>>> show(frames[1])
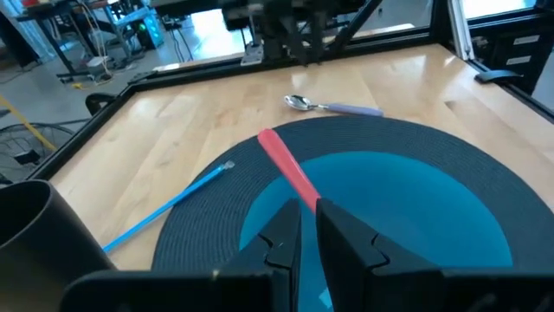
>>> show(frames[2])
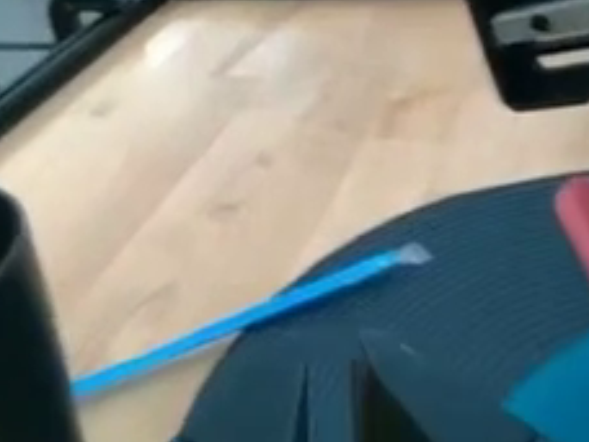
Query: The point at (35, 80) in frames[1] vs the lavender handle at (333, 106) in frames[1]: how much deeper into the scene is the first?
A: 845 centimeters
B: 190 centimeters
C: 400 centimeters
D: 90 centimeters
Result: C
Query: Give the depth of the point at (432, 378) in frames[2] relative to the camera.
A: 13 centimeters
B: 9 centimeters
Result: B
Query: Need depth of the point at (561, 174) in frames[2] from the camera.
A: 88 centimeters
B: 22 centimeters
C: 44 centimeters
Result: C
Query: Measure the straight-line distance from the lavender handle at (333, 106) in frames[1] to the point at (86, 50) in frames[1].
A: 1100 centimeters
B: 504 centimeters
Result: B
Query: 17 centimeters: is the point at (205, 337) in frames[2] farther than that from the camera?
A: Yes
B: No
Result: A
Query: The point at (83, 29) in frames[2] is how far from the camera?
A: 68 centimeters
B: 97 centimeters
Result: A
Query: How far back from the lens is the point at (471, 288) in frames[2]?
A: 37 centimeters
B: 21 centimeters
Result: A
